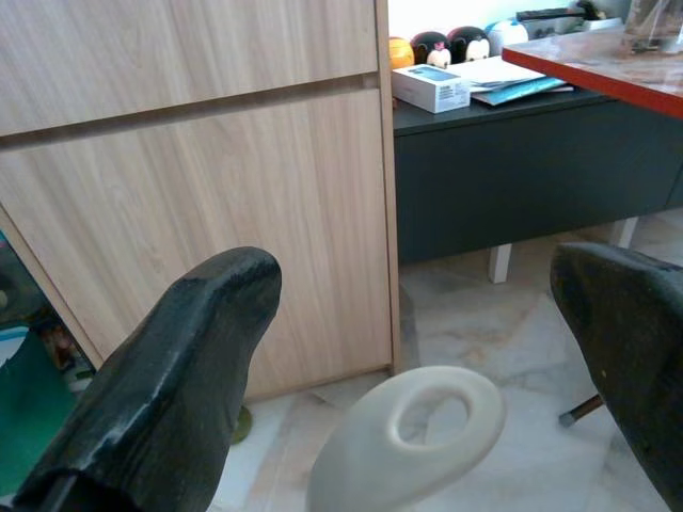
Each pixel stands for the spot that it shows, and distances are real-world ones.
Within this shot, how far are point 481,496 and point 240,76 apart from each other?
0.833 m

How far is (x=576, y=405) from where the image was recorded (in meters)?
0.924

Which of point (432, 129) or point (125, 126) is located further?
point (432, 129)

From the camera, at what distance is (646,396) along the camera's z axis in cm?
7.1

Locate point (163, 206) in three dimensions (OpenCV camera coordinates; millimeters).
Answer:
(-268, -72, 641)

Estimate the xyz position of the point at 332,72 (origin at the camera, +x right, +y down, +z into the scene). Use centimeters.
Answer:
(-1.4, -25.8, 60.1)

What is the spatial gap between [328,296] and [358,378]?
296 mm

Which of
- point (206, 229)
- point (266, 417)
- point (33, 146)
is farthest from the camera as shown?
point (266, 417)

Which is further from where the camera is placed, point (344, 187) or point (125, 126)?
point (344, 187)

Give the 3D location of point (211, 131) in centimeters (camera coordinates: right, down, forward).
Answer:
(-18.3, -17.3, 60.0)

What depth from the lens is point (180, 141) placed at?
0.597 meters

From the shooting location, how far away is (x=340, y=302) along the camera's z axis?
0.839 meters

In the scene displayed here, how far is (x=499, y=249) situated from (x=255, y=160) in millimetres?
812

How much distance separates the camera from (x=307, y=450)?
884 millimetres

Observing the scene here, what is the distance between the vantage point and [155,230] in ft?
2.158

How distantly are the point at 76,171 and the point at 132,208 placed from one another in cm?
8.6

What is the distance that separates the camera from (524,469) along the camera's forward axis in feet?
2.735

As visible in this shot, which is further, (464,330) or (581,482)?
(464,330)

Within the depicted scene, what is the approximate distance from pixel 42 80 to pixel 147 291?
1.112ft

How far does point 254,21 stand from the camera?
0.543 metres

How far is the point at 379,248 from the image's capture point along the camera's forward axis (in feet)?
2.592

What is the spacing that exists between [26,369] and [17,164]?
0.564 m

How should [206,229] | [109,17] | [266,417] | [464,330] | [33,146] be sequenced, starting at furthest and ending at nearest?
[464,330] → [266,417] → [206,229] → [33,146] → [109,17]
